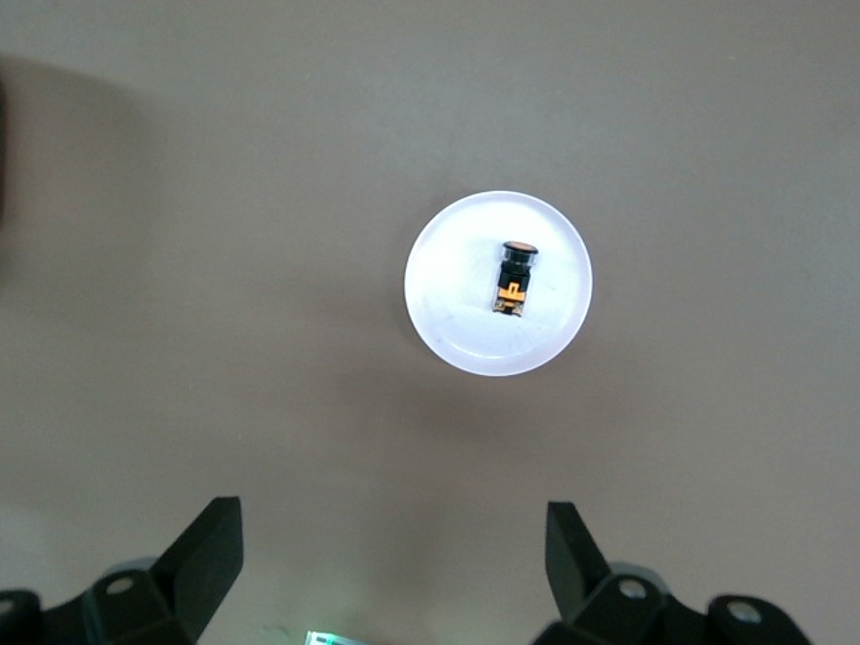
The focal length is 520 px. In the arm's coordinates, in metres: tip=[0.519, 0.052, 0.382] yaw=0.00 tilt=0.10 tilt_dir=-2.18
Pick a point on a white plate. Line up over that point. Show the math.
White plate: at (458, 316)
Spot straight below the gripper: (439, 310)
Error right in the picture ≈ 0.020 m
Error up in the picture ≈ -0.007 m
Picture right, in the arm's axes = (cos(yaw), sin(yaw)) = (cos(0.00), sin(0.00)) = (1.000, 0.000)
Picture up, in the arm's axes = (-sin(yaw), cos(yaw)) = (0.000, 1.000)
Move = error right × picture right + error up × picture up = 0.020 × (1.000, 0.000) + (-0.007) × (0.000, 1.000) = (0.020, -0.007) m
New position = tip + move = (0.519, 0.052) + (0.020, -0.007) = (0.539, 0.045) m
Length of the move = √(0.020² + (-0.007)²) = 0.021 m
Already lined up (within 0.02 m)? 0.021 ≥ 0.02, so no
